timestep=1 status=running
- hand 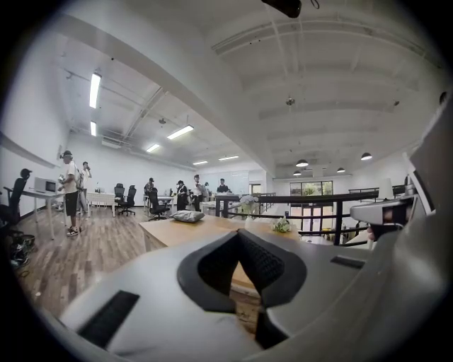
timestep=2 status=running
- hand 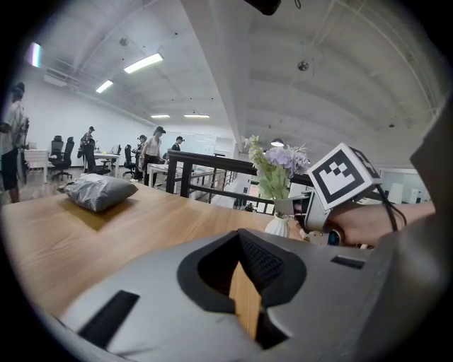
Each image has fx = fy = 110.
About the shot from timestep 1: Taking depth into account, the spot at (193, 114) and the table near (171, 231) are 3.44 m apart.
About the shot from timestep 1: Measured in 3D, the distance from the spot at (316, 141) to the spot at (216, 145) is 4.89 m.
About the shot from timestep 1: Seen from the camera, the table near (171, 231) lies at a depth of 0.68 m.
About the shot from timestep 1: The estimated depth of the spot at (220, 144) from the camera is 5.24 m.
